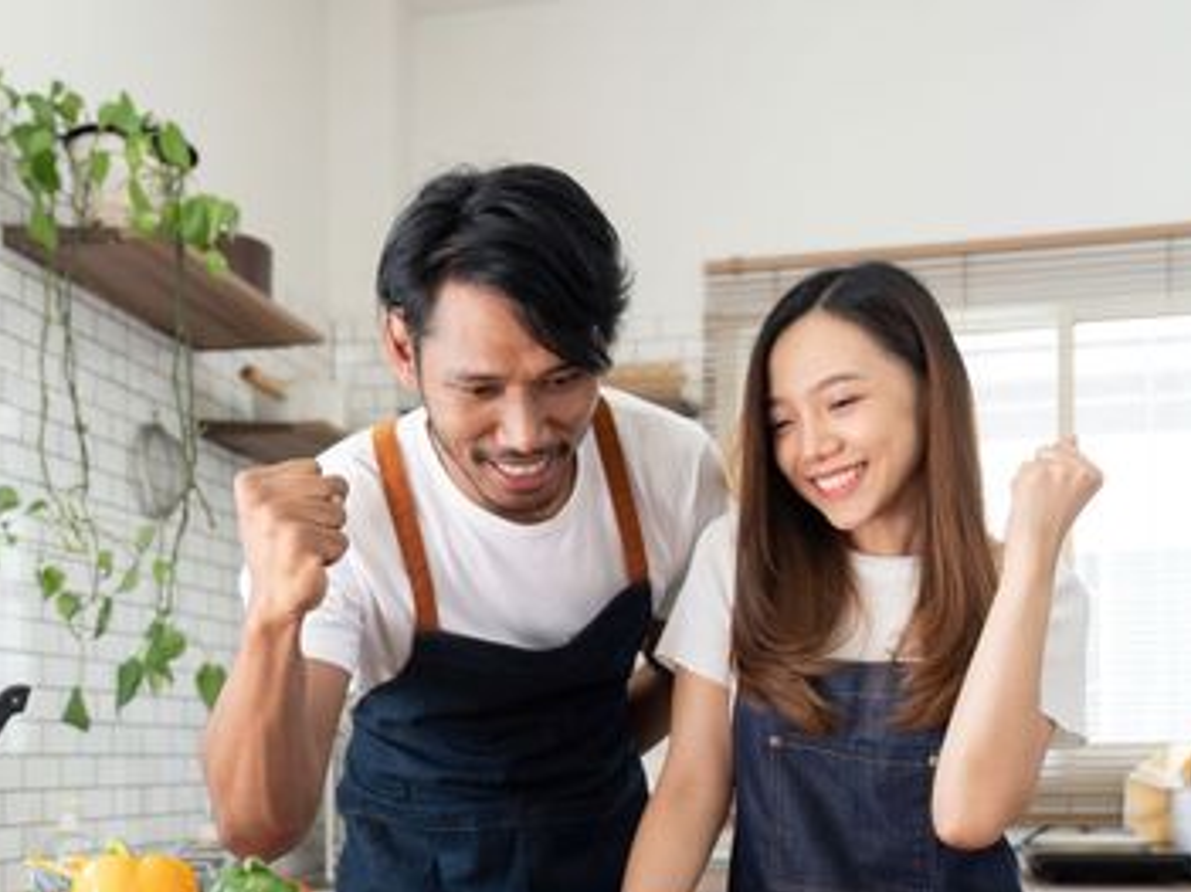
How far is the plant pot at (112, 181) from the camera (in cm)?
335.0
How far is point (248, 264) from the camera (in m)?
3.932
